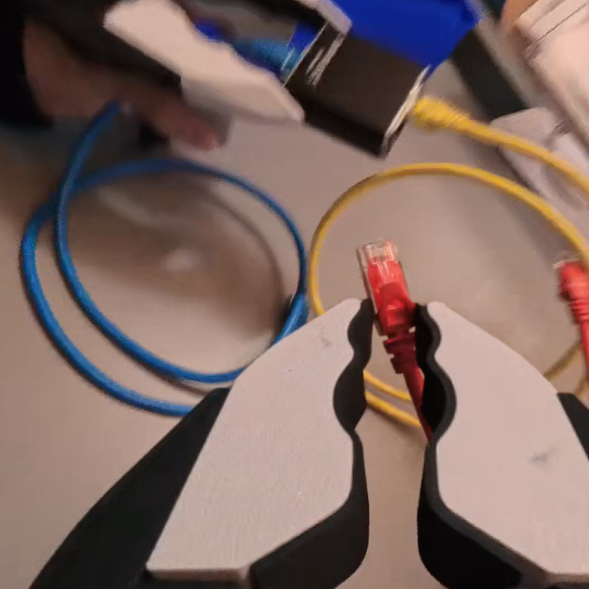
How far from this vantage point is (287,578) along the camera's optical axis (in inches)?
2.54

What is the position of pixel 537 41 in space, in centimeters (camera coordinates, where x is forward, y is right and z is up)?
(45.7, 24.1, 24.5)

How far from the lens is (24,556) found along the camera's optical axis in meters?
0.23

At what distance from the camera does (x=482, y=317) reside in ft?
1.30

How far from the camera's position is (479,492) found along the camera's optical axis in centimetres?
6.7

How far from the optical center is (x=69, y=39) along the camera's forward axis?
0.26 m

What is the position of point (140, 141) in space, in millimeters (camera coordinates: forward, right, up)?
(374, -98, 102)

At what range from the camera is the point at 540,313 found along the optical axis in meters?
0.43

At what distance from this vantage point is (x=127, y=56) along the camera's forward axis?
0.802 feet

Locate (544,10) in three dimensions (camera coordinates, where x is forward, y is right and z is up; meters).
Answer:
(0.459, 0.248, 0.276)

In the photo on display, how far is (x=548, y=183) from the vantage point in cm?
54.7

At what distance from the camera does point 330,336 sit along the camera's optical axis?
0.363ft
